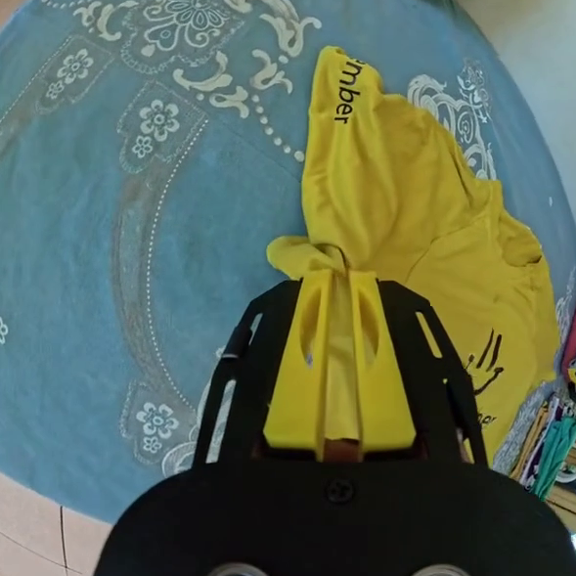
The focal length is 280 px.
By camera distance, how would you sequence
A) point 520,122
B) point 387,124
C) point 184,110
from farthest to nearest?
1. point 520,122
2. point 387,124
3. point 184,110

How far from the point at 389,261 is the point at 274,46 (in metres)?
0.28

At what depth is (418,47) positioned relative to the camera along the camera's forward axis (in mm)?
293

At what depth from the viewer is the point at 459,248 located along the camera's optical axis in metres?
0.36

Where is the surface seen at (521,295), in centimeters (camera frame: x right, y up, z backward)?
(50.3, -1.9, -45.5)

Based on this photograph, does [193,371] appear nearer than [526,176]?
Yes

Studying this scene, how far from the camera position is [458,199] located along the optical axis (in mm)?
336

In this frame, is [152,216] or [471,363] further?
[471,363]

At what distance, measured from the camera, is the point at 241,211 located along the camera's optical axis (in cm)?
25.3

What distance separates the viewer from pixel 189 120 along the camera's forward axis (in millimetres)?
224

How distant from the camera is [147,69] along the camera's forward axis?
7.82 inches

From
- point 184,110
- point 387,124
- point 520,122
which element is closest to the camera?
point 184,110

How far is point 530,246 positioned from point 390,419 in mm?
603

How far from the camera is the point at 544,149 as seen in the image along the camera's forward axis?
45.7cm

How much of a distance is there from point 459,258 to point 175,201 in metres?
0.38

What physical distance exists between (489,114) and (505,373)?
1.828 ft

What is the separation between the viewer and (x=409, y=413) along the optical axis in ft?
0.21

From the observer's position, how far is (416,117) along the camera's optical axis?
0.30 meters

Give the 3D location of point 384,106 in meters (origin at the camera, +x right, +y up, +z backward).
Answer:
(0.110, 0.225, -0.279)

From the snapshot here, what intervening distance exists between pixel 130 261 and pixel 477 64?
0.66 meters

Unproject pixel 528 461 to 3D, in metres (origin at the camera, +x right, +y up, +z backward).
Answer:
(0.828, -0.647, -0.613)

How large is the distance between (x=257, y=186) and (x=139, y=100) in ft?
0.47

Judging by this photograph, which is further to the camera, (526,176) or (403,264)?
(526,176)
